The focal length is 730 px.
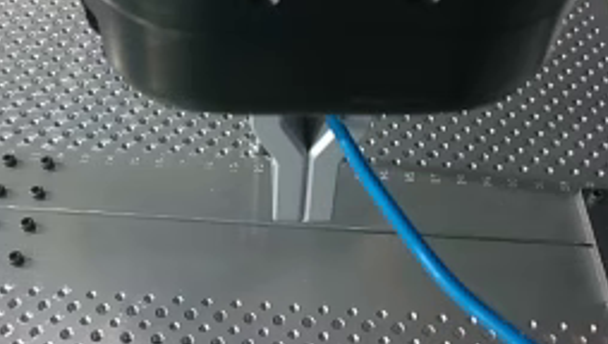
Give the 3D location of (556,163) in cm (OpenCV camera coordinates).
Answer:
(20.2, -0.7, 60.4)

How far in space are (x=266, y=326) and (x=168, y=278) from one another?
78 mm

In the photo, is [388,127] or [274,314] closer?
[274,314]

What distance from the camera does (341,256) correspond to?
0.528 meters

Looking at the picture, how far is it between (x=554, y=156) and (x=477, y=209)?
0.091m

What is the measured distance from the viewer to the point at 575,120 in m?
0.638

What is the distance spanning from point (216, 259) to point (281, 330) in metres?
0.072

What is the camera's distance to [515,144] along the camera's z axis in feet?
2.017

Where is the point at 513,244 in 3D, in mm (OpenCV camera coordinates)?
(153, 54, 548)

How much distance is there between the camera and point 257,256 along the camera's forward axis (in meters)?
0.522

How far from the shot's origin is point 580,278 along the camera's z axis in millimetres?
534

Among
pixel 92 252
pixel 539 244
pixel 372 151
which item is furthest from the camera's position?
pixel 372 151

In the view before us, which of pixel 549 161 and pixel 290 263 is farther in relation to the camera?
pixel 549 161

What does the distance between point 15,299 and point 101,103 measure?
19.5cm

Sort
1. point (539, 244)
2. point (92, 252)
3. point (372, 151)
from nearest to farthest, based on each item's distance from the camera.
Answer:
point (92, 252) → point (539, 244) → point (372, 151)

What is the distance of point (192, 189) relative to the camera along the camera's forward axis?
21.97 inches

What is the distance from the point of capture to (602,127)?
2.082ft

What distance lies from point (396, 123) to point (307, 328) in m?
0.212

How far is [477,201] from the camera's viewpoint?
573mm

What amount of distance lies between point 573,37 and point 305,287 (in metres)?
0.385

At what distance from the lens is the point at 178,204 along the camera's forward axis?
0.548 metres

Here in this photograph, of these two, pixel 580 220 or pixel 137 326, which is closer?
pixel 137 326

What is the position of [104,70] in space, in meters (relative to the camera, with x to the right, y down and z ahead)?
(-0.178, -0.091, 0.638)
